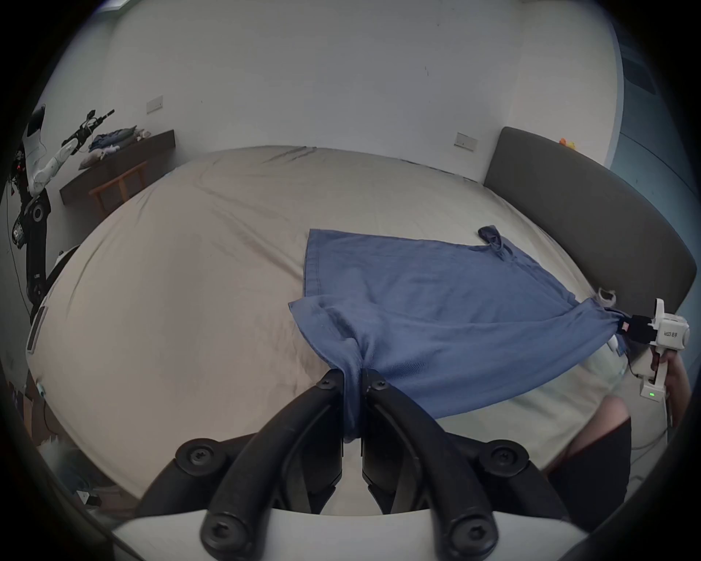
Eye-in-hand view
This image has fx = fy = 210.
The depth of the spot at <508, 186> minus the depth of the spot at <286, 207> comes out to 20.1 inches.
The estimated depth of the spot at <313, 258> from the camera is 13.6 inches.
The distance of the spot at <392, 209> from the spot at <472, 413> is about 19.8 inches.
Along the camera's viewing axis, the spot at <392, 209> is 21.3 inches out.
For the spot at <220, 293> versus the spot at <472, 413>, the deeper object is the spot at <220, 293>.
